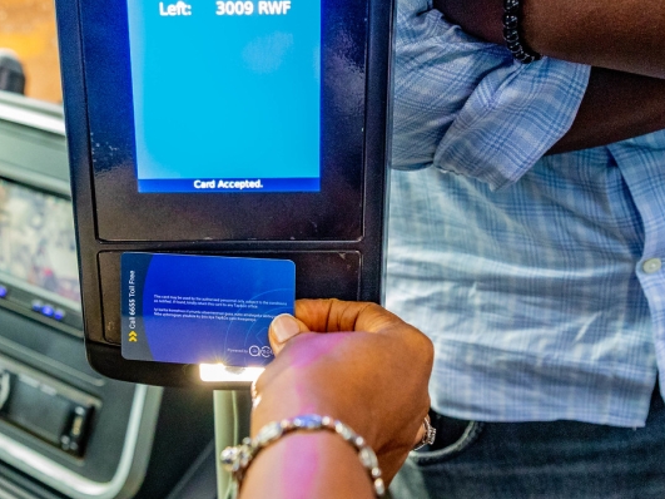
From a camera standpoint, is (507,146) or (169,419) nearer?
(507,146)

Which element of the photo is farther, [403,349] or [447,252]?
[447,252]

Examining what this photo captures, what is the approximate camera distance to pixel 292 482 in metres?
0.42

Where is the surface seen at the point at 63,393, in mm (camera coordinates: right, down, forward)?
(-328, 173, 1173)

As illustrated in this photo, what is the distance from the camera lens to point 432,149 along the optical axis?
2.21 ft

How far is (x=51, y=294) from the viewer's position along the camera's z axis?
3.99 feet

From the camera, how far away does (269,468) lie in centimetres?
43

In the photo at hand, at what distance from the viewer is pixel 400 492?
859 millimetres

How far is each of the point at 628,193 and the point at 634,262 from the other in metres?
0.06

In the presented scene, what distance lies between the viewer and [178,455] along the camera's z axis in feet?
3.62

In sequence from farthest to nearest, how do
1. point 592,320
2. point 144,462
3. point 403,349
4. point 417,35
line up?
point 144,462
point 592,320
point 417,35
point 403,349

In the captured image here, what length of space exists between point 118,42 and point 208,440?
69cm

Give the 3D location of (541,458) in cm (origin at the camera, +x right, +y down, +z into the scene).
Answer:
(17, 17, 78)

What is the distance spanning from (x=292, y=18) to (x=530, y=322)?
345 mm

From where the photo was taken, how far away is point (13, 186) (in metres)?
1.26

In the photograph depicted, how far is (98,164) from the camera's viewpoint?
58 centimetres

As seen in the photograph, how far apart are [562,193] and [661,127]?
0.30 feet

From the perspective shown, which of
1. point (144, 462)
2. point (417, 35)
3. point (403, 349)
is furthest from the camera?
point (144, 462)

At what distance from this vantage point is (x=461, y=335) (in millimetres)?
771

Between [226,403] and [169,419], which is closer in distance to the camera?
[226,403]

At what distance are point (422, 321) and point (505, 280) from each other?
0.09 metres

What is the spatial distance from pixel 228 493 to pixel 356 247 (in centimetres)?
25

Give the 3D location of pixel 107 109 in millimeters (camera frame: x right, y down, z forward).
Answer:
(-134, -83, 557)
